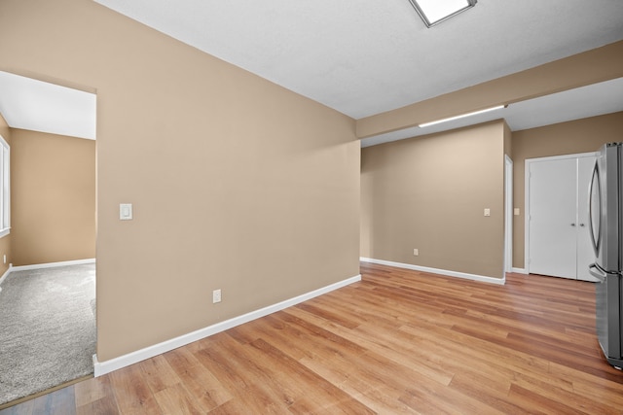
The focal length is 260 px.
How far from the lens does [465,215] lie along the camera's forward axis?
178 inches

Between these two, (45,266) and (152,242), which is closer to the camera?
(152,242)

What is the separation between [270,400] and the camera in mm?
1633

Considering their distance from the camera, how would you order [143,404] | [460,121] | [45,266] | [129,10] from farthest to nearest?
[45,266], [460,121], [129,10], [143,404]

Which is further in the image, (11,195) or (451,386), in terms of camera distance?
(11,195)

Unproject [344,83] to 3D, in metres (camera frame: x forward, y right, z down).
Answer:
(3.04, 0.39, -1.48)

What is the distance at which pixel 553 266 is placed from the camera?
4.55 metres

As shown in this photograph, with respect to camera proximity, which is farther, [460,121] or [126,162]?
[460,121]

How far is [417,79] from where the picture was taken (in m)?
2.90

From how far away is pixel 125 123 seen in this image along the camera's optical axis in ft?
6.51

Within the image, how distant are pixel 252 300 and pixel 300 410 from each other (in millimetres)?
1410

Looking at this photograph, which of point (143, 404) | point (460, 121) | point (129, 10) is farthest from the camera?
point (460, 121)

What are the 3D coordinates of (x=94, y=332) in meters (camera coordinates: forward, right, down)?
(2.46, -2.08, 1.21)

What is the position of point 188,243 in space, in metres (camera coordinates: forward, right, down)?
(2.32, -1.12, 0.33)

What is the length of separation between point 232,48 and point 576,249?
19.7 feet

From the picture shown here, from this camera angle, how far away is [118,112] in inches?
77.1

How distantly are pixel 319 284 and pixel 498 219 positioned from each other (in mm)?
3115

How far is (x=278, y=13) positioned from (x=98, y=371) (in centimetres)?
297

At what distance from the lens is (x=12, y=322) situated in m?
2.66

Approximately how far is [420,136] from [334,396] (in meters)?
4.76

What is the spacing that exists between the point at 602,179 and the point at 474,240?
249 centimetres

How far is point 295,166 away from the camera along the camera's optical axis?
3279 millimetres

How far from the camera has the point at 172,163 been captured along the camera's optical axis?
223cm
